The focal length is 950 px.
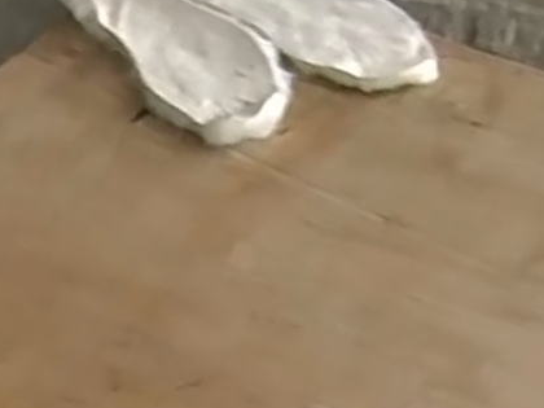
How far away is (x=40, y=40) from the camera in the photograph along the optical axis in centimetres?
82.0

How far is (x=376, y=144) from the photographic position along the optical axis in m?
0.715

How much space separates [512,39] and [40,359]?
1.699 feet

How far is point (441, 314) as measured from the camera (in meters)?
0.600

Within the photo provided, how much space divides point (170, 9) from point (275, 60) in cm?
11.5

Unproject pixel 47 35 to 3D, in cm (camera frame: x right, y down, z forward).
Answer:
(-19.6, -14.6, 82.0)

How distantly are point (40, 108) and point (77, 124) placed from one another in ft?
0.136

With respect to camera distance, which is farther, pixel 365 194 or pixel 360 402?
pixel 365 194

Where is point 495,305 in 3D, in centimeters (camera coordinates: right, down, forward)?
(13.8, 6.3, 60.3)

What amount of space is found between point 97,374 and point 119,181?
172 millimetres

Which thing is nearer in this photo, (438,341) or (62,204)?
(438,341)

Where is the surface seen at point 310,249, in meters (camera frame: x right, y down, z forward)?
(0.025, 0.031, 0.652)

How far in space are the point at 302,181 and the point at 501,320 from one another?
0.589 ft

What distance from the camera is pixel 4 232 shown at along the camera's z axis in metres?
0.667

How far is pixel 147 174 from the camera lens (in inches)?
27.82

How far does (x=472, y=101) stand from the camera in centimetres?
73.3

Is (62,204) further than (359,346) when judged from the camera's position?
Yes

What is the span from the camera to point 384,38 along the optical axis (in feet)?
2.503

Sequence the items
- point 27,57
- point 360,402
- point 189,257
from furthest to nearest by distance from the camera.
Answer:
point 27,57 > point 189,257 > point 360,402

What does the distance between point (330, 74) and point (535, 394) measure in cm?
31.1

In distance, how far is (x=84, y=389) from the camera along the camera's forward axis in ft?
1.896

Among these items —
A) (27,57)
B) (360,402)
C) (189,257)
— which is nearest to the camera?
(360,402)

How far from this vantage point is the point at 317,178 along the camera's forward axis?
0.699 m
